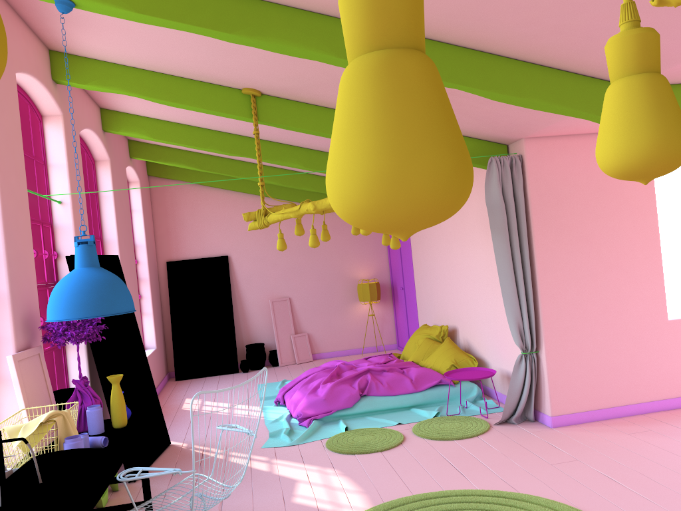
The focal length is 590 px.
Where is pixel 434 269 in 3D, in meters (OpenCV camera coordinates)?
(1.45, 0.12, 9.10)

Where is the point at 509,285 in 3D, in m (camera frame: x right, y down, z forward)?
(1.72, 0.24, 6.00)

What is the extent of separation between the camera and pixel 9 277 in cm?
407

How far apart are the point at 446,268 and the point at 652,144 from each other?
801 cm

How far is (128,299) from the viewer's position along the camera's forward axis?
3.68m

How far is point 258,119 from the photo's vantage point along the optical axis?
5.84 meters

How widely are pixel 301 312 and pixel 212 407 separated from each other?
11.7ft

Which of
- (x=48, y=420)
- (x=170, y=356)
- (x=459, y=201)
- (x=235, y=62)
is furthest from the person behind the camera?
(x=170, y=356)

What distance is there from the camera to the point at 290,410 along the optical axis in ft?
24.3

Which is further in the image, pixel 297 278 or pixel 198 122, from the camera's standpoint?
pixel 297 278

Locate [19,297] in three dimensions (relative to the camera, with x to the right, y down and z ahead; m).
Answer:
(-2.29, 0.25, 4.21)

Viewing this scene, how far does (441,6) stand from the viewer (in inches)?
140

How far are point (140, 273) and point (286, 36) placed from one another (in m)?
7.15

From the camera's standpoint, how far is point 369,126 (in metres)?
0.37

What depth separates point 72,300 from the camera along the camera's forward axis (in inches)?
137

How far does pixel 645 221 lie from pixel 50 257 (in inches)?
236

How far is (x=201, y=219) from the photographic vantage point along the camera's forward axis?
11297 mm

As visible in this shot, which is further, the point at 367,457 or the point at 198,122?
the point at 198,122

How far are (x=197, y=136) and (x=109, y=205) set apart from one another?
4.92 feet

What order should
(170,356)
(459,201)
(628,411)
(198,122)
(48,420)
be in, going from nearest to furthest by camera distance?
(459,201)
(48,420)
(628,411)
(198,122)
(170,356)

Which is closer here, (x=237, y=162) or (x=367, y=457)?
(x=367, y=457)

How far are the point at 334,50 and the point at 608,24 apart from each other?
167cm

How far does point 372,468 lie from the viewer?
5.29 metres
